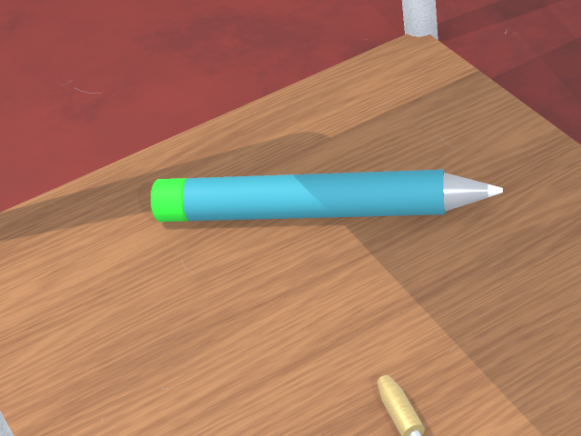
Query: depth of the spot at pixel (561,385)
Result: Roughly 0.35 m.
Query: Check: the spot at pixel (296,89) nearer than 0.39 m to camera?
Result: No.
Query: How far does the camera sit from the marker at pixel (314,195)?
Result: Roughly 0.42 m.
Query: Find the depth of the spot at pixel (389,263).
Result: Roughly 0.41 m.
Query: The marker at pixel (314,195) and the spot at pixel (389,263): distance?
Result: Roughly 0.04 m.
Query: Need the closer of the spot at pixel (89,149) and the spot at pixel (82,279) to the camera.
Result: The spot at pixel (82,279).
Query: Compute the depth of the spot at pixel (462,148) in camera coordinates.
Result: Roughly 0.45 m.
Query: dist the spot at pixel (296,89) to the spot at pixel (312,328)?
Result: Roughly 0.15 m.
